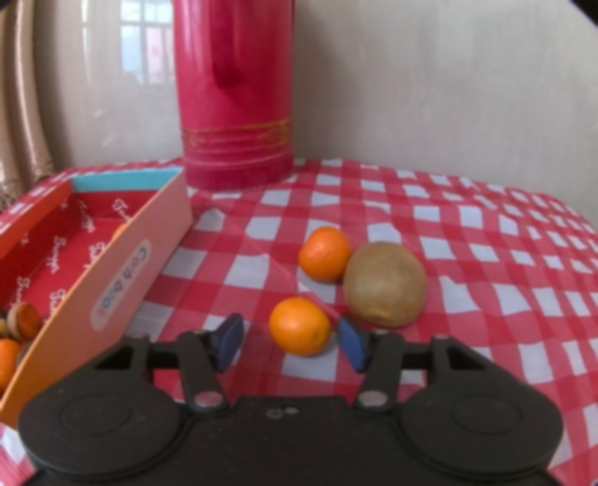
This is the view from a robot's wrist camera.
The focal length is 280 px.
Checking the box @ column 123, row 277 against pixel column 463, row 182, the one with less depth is the box @ column 123, row 277.
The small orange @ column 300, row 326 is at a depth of 0.136 meters.
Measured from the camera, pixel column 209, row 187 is 0.306 meters away.
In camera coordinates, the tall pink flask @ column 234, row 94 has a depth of 0.245 meters.
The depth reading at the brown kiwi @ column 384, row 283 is 0.148 meters.
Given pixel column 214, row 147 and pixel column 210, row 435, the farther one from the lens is pixel column 214, row 147.
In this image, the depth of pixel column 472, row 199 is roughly 0.302 meters.
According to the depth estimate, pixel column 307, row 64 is 0.333 meters from the camera.
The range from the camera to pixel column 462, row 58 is 0.274 meters.
